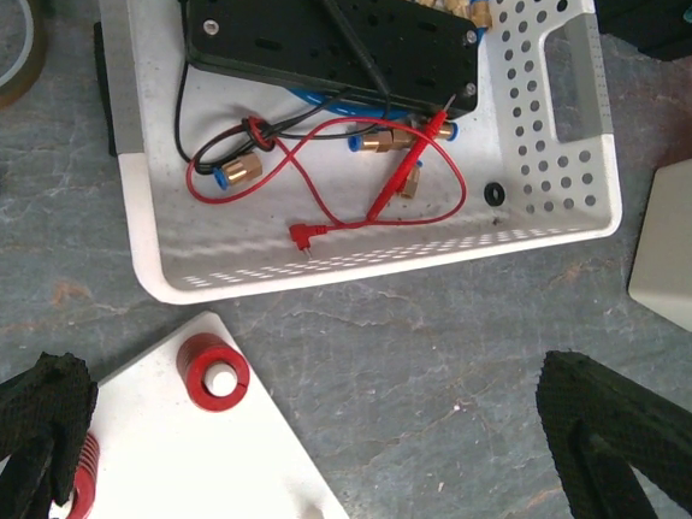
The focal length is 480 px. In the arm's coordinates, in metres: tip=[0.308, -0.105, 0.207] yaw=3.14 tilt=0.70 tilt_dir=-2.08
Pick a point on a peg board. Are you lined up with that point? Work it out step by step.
Peg board: pixel (238, 471)
Where the gripper would land if lowered straight down: (220, 361)
Offset right in the image ≈ 0.022 m
Offset up in the image ≈ -0.067 m
Image right, in the arm's axes = (cos(yaw), sin(yaw)) = (cos(3.14), sin(3.14)) = (-1.000, 0.002)
Image up, in the arm's axes = (-sin(yaw), cos(yaw)) = (-0.002, -1.000)
Move = offset right × image right + offset up × image up = 0.022 × (-1.000, 0.002) + (-0.067) × (-0.002, -1.000) = (-0.022, 0.067) m
New position = tip + move = (0.308, -0.105) + (-0.022, 0.067) = (0.286, -0.038) m
Distance to move = √((-0.022)² + 0.067²) = 0.071 m
Lined up (within 0.02 m)? 0.071 ≥ 0.02, so no
